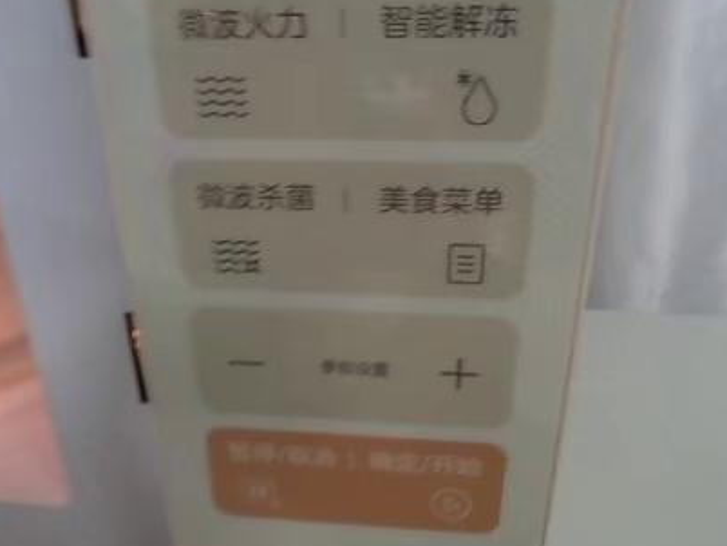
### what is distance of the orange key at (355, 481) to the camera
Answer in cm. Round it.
14 cm

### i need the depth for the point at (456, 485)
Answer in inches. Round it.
5 in

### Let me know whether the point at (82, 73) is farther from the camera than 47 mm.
yes

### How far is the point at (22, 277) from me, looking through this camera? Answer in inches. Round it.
5 in

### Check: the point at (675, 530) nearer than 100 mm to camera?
no

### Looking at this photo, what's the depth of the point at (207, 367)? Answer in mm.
133 mm

